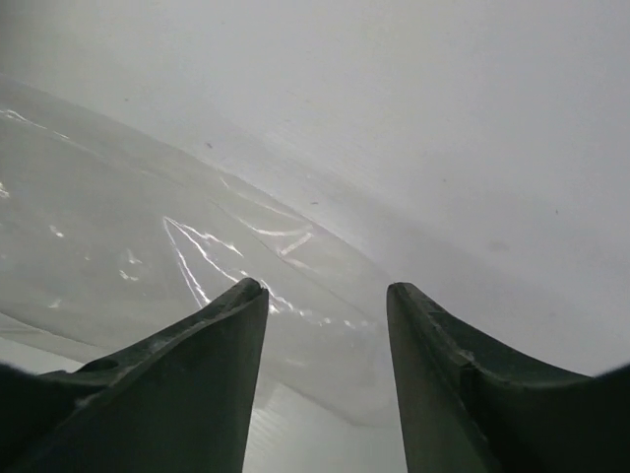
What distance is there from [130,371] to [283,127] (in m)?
0.337

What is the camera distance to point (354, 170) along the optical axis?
37.8 cm

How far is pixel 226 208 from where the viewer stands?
37.6 cm

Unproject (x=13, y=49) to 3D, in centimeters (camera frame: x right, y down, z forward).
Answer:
(-28.3, -17.6, 40.7)

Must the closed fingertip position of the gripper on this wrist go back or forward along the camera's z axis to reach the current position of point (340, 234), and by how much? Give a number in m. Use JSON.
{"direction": "forward", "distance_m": 0.220}

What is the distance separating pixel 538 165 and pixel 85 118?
0.415 m

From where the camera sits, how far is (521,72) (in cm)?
38.9

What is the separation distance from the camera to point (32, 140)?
385 millimetres

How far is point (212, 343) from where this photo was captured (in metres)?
0.100

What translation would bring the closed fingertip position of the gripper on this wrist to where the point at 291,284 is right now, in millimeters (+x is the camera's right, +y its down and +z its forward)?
(-23, 23, 214)

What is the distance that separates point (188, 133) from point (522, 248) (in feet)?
1.030

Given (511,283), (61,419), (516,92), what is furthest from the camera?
(516,92)

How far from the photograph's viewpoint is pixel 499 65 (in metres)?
0.391

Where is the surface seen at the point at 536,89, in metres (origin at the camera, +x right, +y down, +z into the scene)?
(0.208, -0.138, 0.386)

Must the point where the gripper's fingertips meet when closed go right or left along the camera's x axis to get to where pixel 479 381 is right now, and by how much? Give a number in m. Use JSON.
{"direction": "right", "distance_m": 0.022}

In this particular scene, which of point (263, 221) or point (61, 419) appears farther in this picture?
point (263, 221)

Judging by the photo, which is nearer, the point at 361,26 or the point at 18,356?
the point at 18,356

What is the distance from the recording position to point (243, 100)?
392 millimetres

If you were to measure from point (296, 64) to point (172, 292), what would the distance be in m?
0.235

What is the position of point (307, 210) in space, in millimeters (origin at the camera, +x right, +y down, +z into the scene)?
(-6, -23, 374)

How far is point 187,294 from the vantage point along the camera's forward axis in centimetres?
36.3

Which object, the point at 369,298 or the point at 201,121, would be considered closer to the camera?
the point at 369,298

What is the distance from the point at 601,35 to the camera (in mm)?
393

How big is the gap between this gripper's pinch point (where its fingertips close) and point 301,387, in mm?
227

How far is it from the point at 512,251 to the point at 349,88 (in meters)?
0.207

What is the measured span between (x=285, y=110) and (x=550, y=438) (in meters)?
0.371

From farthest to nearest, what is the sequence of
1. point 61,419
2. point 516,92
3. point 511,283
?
point 516,92
point 511,283
point 61,419
